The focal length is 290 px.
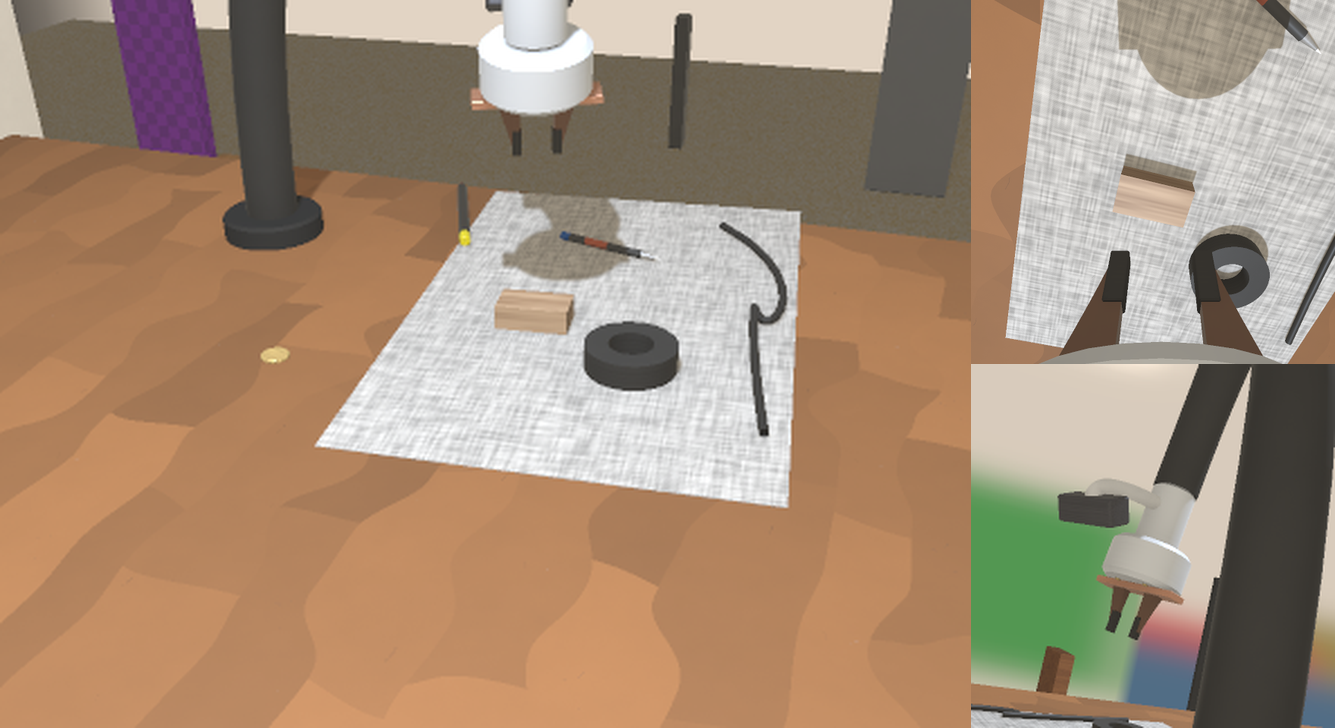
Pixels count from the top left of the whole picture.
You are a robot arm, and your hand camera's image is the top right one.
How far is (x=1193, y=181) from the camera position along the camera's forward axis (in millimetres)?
228

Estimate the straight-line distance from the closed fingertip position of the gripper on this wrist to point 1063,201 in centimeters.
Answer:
15.0

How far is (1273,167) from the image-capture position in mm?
222

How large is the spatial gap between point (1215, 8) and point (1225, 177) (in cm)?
11.5

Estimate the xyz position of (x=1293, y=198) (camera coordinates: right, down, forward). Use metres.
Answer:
(0.114, 0.013, 0.232)

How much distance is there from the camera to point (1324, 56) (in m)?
0.19

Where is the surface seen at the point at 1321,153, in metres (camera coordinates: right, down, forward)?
(0.128, -0.022, 0.218)

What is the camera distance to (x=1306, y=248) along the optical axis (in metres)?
0.25

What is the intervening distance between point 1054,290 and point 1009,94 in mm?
173

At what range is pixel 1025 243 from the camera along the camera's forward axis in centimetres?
25.1

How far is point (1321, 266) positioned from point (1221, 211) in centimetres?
10.6

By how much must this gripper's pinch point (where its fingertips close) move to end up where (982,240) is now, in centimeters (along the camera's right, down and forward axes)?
(-14.7, 2.2, 14.6)

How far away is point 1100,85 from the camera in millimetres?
201

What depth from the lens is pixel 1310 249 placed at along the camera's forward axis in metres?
0.25

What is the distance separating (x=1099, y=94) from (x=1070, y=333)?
0.764 ft

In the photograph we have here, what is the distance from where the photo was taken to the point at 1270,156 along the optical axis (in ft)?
0.72

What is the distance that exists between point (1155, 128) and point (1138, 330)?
0.20 m

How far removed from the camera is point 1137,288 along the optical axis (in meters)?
0.27

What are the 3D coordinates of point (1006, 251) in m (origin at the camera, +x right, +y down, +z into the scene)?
(-0.126, 0.060, 0.255)

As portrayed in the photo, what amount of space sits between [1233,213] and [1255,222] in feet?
0.07
